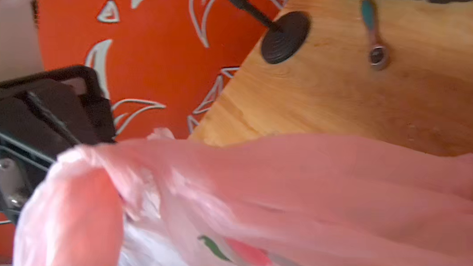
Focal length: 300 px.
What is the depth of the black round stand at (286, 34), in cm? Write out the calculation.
Actual span ≈ 11.7 cm
Edges: (267, 61), (303, 12)
Span in pixels = √((303 - 267)² + (61 - 12)²) = 61 px
Depth = focal length · actual span / span in pixels = 300 · 11.7 / 61 = 57.5 cm
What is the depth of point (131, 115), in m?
0.667
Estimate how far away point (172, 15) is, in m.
0.624
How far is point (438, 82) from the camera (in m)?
0.379
